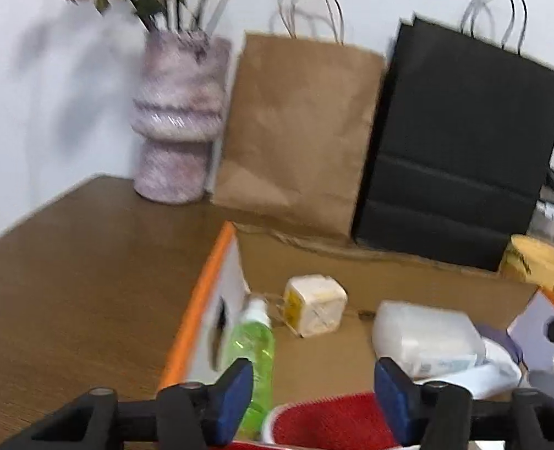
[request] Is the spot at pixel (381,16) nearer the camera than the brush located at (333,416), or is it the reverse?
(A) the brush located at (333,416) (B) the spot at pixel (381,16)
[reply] A
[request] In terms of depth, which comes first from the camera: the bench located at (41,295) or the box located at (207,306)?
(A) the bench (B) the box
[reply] B
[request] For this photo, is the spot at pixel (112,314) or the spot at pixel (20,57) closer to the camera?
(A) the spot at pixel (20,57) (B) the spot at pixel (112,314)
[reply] B
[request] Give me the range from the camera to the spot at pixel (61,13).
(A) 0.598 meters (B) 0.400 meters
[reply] A
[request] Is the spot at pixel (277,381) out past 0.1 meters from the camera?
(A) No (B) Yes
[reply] B
